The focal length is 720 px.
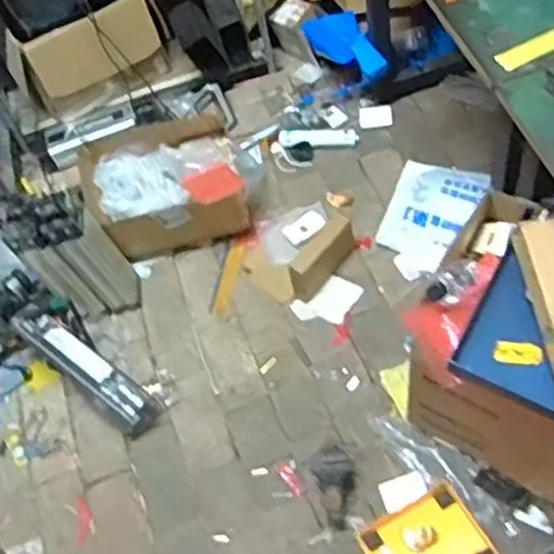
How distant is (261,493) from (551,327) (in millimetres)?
787

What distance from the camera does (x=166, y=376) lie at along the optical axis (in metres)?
1.710

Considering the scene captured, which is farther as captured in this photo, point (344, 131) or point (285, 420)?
point (344, 131)

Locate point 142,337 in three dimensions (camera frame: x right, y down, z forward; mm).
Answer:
(-332, 150, 1805)

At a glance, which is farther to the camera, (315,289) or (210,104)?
(210,104)

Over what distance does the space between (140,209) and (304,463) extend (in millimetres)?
754

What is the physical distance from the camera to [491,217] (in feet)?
4.227

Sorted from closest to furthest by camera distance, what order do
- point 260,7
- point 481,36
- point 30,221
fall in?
point 481,36, point 30,221, point 260,7

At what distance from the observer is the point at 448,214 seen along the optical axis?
1851 millimetres

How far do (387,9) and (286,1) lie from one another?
334 millimetres

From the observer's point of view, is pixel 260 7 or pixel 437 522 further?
pixel 260 7

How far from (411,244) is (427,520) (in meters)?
0.733

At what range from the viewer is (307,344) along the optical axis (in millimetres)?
1729

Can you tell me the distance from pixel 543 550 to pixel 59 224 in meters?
1.182

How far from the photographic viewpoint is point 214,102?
2.103 meters

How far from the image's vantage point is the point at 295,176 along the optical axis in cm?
202.1

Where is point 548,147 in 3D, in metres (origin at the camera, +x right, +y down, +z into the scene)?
(0.397, -0.189, 1.046)

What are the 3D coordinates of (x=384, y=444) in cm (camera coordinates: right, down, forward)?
(23.2, 36.2, 157.4)

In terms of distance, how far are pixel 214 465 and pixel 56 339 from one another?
453mm

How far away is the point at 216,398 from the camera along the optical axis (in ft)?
5.594

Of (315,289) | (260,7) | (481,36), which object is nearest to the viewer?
(481,36)

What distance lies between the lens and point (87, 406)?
171.3 cm

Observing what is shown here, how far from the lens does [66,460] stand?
1681mm
